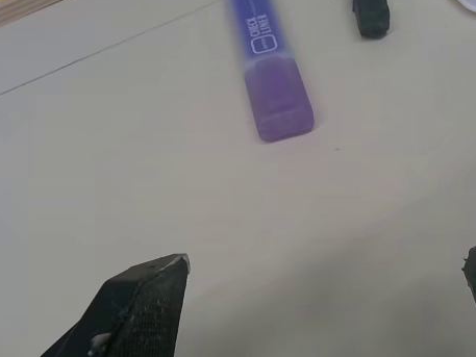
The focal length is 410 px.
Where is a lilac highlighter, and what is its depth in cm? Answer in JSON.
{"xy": [275, 84], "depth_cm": 18.7}
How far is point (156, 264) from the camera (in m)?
0.09
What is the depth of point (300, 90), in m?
0.19
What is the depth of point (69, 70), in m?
0.25
